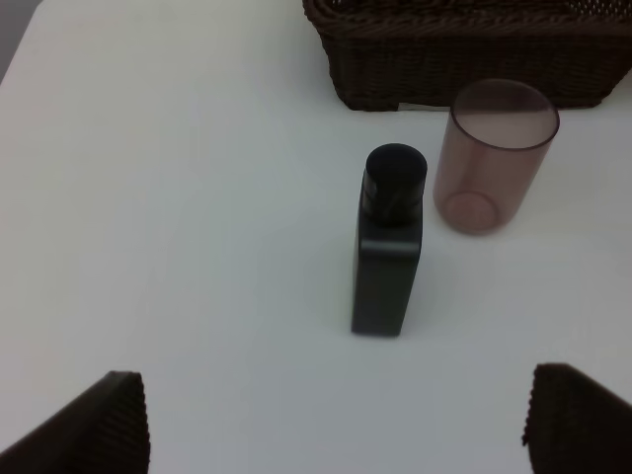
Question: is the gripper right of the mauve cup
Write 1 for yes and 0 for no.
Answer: 0

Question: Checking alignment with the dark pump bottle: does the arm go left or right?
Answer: right

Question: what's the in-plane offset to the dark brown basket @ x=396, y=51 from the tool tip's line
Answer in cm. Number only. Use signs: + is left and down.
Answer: [-5.5, -2.9]

